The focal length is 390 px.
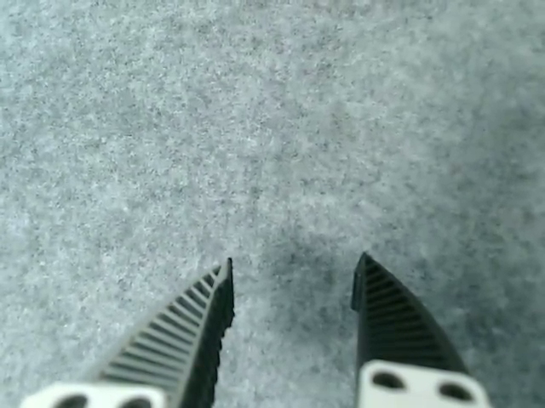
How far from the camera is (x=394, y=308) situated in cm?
9.8

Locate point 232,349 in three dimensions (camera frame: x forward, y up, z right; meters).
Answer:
(0.138, -0.054, -0.011)

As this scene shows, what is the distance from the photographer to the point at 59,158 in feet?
0.556

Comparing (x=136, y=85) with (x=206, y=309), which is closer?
(x=206, y=309)

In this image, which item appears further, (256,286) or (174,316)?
(256,286)

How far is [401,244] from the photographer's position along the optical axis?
0.132 m

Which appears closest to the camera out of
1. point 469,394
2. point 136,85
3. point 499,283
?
point 469,394

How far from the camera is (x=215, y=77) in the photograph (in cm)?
16.0

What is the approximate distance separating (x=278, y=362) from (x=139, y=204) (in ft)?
0.265

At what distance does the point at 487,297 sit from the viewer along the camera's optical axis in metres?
0.123

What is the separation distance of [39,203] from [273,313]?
0.111m

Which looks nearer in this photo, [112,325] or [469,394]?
[469,394]

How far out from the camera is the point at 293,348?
133 mm

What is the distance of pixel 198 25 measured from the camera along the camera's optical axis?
0.548 ft

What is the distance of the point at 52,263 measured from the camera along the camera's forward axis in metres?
0.161

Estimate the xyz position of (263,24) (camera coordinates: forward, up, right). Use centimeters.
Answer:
(16.0, 7.1, -0.1)

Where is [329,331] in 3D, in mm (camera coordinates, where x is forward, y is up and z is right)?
(132, -46, 22)

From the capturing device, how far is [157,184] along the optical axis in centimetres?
15.7

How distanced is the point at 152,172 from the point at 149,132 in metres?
0.017

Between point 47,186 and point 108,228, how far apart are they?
0.036 meters

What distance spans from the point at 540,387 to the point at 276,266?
0.089 meters

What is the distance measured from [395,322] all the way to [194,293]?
5.0 cm

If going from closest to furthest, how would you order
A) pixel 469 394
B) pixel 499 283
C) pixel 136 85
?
pixel 469 394 → pixel 499 283 → pixel 136 85
